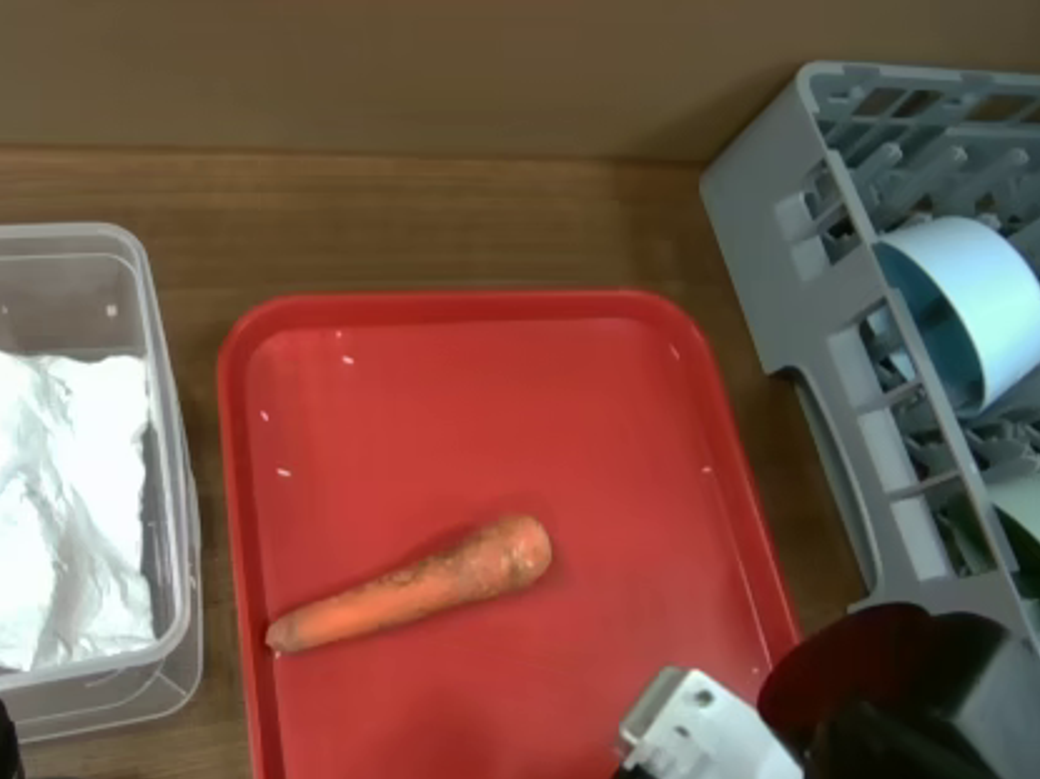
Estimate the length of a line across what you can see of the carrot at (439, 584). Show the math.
Physical size ≈ 13.5 cm
Edges: (293, 650), (547, 537)
Apparent size = sqrt((547 - 293)^2 + (650 - 537)^2) = 278 px
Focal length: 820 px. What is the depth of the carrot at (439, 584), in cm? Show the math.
Depth = focal length * physical size / apparent size = 820 * 13.5 / 278 = 39.8 cm
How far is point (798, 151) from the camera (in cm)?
49.3
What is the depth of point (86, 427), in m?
0.373
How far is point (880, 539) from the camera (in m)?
0.453
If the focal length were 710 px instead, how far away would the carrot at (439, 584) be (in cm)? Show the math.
Depth = focal length * physical size / apparent size = 710 * 13.5 / 278 = 34.5 cm
